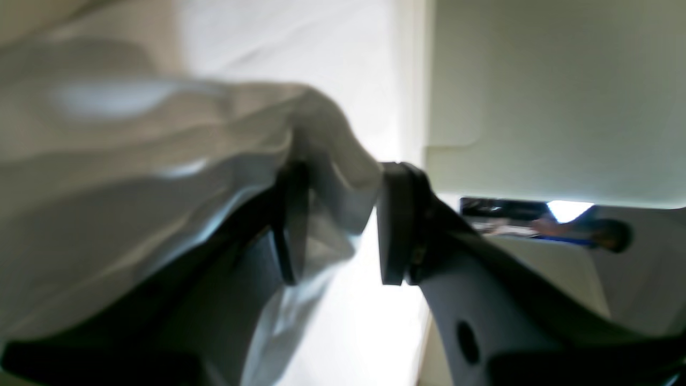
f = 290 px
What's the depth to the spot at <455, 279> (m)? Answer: It's 0.075 m away.
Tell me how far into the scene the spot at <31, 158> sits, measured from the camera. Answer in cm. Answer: 8.5 cm or so.
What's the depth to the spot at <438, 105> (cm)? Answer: I'd say 53.3 cm.
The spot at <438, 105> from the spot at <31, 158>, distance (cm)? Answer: About 54.0 cm, straight-line.
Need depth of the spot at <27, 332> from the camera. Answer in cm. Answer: It's about 8.4 cm away.
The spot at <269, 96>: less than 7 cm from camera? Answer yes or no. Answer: No
